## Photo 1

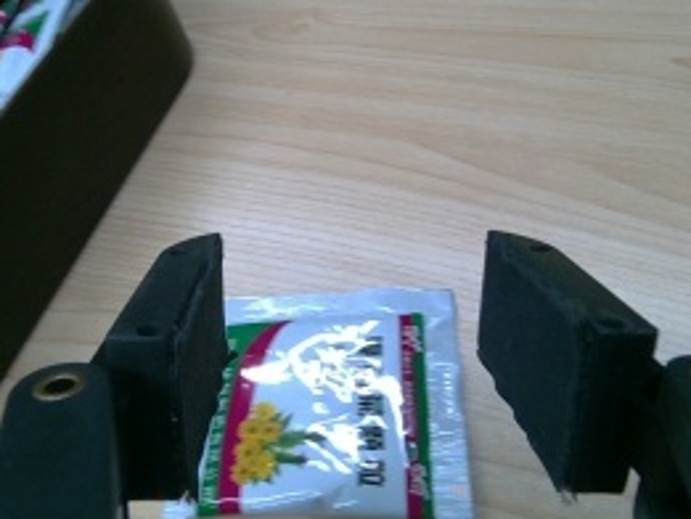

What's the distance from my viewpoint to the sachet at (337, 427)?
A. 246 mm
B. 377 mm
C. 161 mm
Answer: C
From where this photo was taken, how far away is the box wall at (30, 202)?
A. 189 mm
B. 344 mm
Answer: A
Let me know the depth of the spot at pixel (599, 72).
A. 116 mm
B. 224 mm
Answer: B
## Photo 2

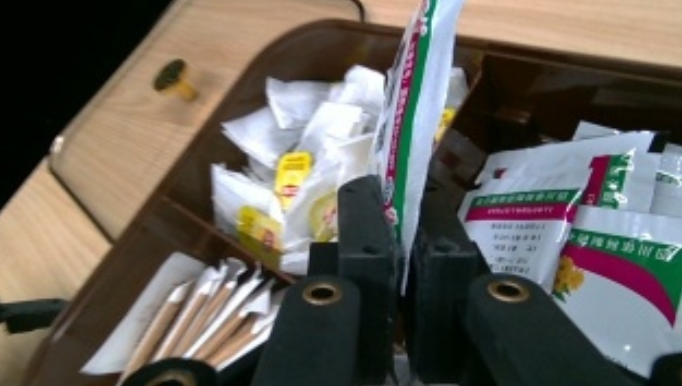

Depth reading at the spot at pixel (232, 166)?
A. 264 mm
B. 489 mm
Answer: A
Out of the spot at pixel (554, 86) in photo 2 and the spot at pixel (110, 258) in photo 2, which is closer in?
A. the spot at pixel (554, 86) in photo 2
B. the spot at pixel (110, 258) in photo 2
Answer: A
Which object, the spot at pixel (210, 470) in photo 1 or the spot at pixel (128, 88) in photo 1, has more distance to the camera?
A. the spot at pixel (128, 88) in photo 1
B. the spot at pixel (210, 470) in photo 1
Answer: A
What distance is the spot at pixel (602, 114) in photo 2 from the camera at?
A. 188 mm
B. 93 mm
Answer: A
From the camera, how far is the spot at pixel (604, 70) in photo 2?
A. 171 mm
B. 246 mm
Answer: A
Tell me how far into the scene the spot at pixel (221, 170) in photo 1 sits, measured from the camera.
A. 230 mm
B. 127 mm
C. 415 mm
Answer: A
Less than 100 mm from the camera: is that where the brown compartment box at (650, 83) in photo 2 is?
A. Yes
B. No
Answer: B
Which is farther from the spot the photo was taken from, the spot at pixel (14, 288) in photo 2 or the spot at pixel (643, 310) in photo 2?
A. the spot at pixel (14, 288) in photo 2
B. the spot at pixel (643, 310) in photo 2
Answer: A
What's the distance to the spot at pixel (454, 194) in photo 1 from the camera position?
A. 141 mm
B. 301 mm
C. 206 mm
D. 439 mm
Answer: C
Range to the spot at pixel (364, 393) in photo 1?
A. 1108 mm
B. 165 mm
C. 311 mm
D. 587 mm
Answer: B
